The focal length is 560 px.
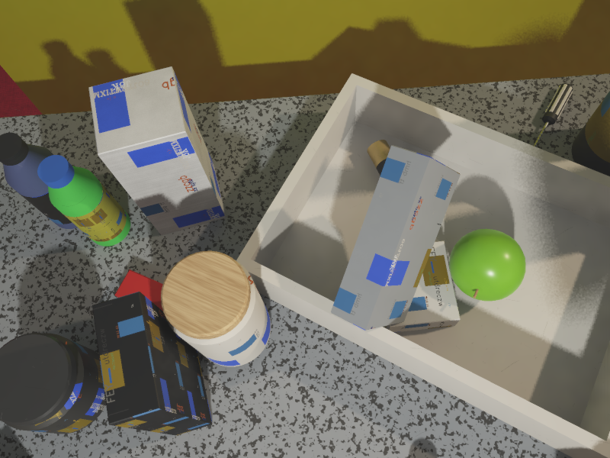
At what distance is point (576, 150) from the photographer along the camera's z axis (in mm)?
651

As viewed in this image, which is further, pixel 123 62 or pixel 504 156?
pixel 123 62

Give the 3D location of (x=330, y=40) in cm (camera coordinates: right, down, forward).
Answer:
(3.7, -27.1, 80.0)

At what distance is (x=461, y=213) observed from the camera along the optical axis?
2.100 feet

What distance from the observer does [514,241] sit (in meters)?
0.552

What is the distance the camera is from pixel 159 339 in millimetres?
458

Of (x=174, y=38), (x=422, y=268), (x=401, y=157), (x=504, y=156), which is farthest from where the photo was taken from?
(x=174, y=38)

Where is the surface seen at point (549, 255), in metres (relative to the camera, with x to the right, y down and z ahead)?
(0.270, 0.029, 0.615)

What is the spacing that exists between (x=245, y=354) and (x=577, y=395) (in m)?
0.335

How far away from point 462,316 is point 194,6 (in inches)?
20.29

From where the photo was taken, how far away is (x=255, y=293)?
1.607ft

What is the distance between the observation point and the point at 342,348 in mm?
592

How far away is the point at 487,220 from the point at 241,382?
32.8 centimetres

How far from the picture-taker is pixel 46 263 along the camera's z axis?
0.650 m

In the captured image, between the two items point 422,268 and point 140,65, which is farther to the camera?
point 140,65

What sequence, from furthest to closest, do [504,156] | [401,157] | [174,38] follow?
1. [174,38]
2. [504,156]
3. [401,157]

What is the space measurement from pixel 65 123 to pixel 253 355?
15.82 inches

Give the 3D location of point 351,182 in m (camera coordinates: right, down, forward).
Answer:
(0.056, -0.056, 0.664)

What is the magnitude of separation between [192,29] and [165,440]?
1.742ft

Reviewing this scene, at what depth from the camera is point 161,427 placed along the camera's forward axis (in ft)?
1.588

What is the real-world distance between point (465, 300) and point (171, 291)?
0.315 meters

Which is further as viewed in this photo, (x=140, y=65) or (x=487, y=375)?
(x=140, y=65)

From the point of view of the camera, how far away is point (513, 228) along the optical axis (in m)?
0.629
